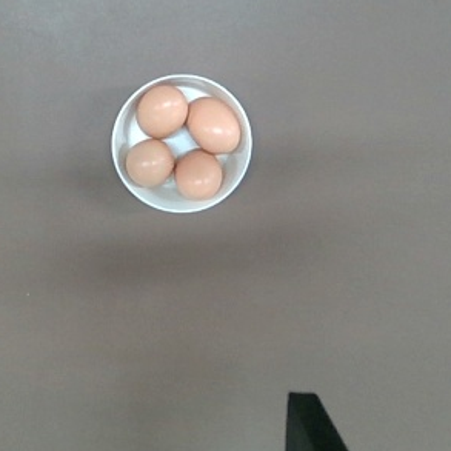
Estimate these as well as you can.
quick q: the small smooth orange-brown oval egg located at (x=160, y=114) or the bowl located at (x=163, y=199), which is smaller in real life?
the small smooth orange-brown oval egg

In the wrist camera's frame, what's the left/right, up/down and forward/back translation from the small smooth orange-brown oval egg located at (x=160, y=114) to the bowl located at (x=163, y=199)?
0.003 meters to the right, 0.071 meters down, 0.023 meters forward

